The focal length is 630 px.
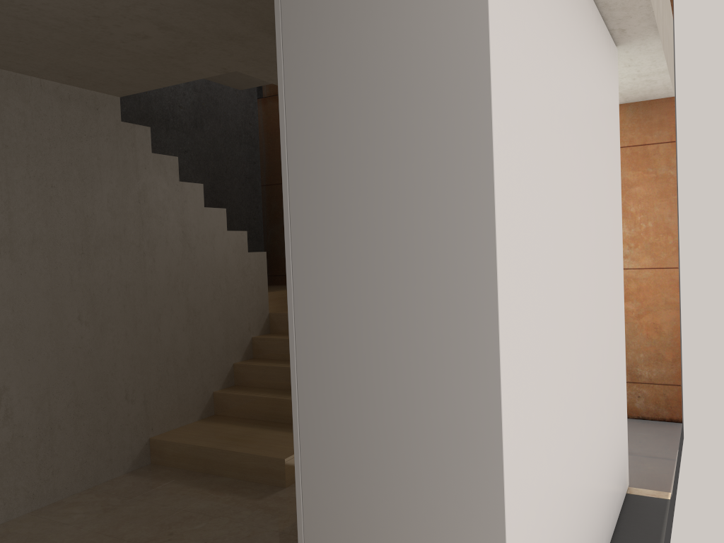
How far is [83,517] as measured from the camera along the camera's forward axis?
3466 millimetres

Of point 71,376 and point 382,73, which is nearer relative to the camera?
point 382,73

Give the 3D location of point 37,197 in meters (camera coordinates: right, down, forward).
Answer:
(-1.89, -0.43, 3.65)

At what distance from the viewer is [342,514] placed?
1.69 meters

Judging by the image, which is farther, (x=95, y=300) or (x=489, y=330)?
(x=95, y=300)

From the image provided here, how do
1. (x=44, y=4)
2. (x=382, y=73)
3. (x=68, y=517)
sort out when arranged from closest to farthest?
(x=382, y=73) < (x=44, y=4) < (x=68, y=517)

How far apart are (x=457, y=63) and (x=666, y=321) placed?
4.15m

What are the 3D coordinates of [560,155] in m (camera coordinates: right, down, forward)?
(0.66, -0.39, 2.09)

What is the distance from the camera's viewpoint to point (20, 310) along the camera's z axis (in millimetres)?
3544

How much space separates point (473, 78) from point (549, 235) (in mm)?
664

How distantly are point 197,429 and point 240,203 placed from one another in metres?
2.68

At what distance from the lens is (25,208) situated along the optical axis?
3582 mm

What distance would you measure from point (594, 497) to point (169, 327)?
3094 mm

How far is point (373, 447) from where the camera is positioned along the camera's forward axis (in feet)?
5.36

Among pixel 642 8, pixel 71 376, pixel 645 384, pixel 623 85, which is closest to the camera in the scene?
pixel 642 8

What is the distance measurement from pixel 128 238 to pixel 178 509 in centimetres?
179

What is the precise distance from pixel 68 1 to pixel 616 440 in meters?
3.23

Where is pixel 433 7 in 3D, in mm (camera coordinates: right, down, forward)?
(171, -630, 1497)

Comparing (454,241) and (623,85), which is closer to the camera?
(454,241)

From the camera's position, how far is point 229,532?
321 centimetres

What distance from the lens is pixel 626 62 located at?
12.6 ft

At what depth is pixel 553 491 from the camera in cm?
192

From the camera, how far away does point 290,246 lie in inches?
68.2
